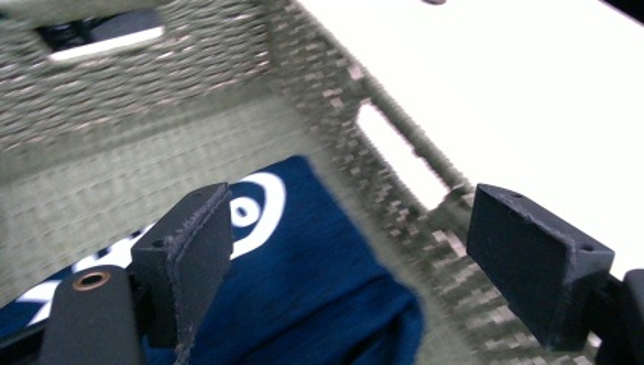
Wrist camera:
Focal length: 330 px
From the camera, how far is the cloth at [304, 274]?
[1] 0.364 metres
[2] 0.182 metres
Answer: 2
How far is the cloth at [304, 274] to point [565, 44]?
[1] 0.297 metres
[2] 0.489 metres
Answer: 2
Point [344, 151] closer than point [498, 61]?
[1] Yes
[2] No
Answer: 1
